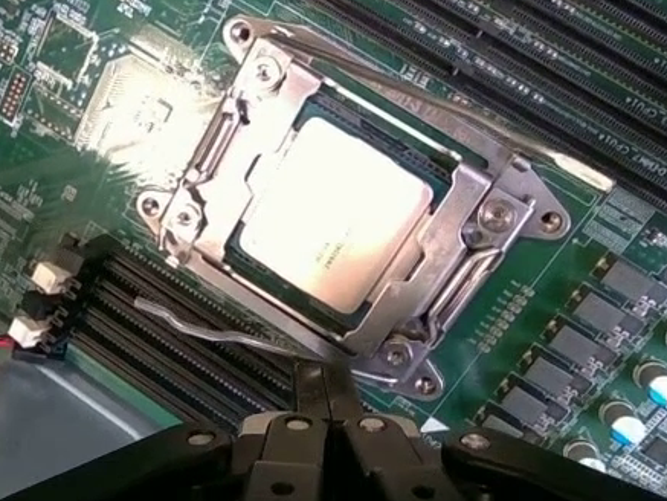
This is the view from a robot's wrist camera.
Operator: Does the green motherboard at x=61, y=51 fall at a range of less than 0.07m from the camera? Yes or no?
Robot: No.
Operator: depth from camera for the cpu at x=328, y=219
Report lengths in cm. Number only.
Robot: 15.9
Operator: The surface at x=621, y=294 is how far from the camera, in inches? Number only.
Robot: 6.0
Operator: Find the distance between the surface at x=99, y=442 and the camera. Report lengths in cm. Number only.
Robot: 18.3
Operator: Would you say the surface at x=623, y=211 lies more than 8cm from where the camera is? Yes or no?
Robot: Yes.
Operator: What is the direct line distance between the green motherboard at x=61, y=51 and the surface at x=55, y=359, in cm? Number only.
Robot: 9.5
